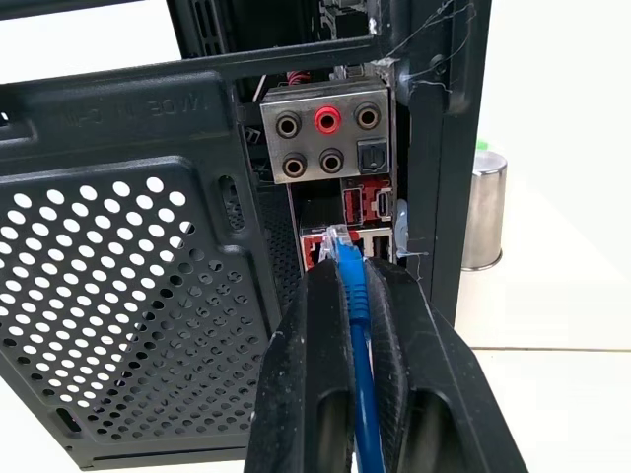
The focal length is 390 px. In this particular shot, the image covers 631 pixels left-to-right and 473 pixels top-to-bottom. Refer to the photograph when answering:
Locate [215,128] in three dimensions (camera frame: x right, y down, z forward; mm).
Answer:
(-27, -31, 112)

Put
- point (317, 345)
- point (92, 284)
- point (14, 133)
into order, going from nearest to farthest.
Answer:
point (317, 345) → point (14, 133) → point (92, 284)

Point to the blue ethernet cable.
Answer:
[354, 296]

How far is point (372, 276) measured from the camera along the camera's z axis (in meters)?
0.084

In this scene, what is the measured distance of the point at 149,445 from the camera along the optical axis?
0.647 feet

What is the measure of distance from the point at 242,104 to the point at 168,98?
2.0cm

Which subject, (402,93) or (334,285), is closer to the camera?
(334,285)

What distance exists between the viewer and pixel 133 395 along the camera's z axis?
0.174 m

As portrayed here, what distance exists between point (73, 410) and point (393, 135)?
0.185 m

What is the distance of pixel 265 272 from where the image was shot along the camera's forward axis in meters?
0.141

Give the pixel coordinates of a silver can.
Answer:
[482,206]

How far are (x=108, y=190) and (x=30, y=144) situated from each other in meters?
0.024

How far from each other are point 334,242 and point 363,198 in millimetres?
26

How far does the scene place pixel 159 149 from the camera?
0.375 ft

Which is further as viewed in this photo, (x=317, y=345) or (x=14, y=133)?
(x=14, y=133)

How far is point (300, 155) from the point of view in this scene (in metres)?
0.125

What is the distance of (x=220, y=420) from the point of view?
0.188m

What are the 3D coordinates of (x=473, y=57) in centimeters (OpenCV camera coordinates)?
(4.3, -4.7, 10.1)

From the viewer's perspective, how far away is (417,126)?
0.113 m

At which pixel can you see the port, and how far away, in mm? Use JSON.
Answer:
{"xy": [316, 246], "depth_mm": 142}
